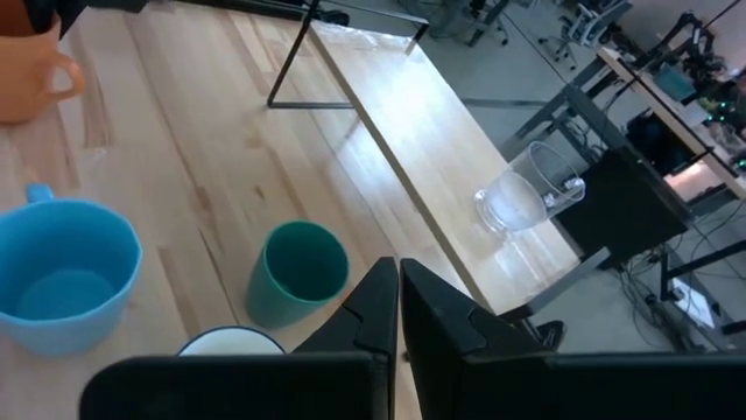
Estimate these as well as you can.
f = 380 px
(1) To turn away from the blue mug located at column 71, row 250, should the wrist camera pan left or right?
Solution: Right
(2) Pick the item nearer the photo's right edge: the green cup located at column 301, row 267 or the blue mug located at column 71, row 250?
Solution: The green cup
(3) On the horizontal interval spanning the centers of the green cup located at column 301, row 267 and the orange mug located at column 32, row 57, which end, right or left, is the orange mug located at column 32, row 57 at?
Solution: Left
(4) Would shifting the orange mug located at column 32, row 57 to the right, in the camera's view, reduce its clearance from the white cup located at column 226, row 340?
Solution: Yes
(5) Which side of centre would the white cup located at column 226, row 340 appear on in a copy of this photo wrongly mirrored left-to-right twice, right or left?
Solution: Left
